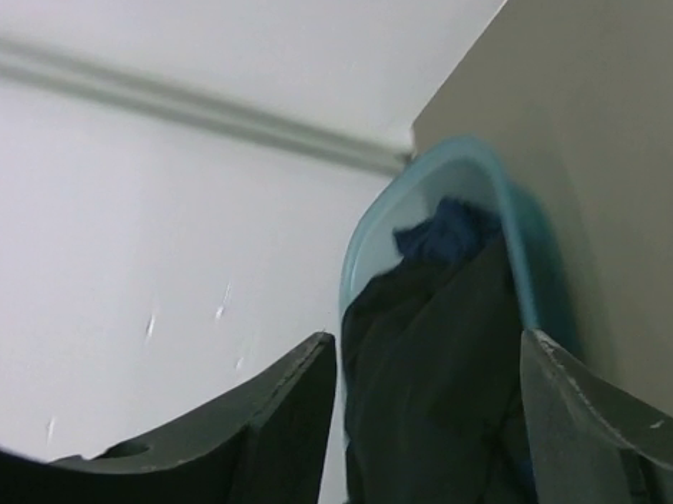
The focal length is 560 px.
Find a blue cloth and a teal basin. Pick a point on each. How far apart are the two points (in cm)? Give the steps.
Blue cloth: at (444, 228), depth ≈ 47.8 cm
Teal basin: at (388, 209), depth ≈ 51.2 cm
Gap in the image plane ≈ 5.3 cm
Depth gap = 51.2 − 47.8 = 3.4 cm
Total distance = √(gap in the image plane² + depth gap²) = √(5.3² + 3.4²) = 6.3 cm
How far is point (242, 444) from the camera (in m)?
0.075
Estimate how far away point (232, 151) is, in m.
0.583
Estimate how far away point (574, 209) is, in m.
0.417
